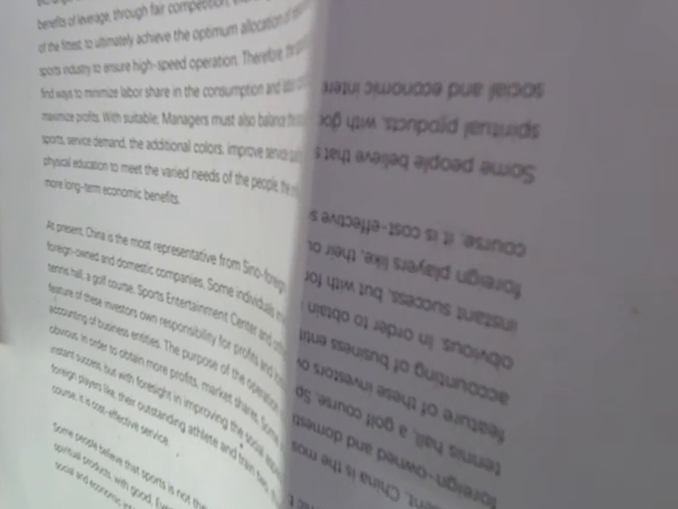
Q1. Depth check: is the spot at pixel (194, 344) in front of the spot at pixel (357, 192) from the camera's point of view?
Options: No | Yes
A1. No

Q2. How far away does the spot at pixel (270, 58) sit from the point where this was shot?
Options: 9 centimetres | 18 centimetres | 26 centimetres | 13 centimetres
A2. 13 centimetres

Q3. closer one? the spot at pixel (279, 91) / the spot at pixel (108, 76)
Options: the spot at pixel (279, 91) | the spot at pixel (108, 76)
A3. the spot at pixel (279, 91)

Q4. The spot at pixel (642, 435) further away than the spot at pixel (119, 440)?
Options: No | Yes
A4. No

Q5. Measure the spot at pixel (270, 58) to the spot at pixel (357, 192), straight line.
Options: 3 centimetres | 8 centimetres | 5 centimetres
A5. 3 centimetres

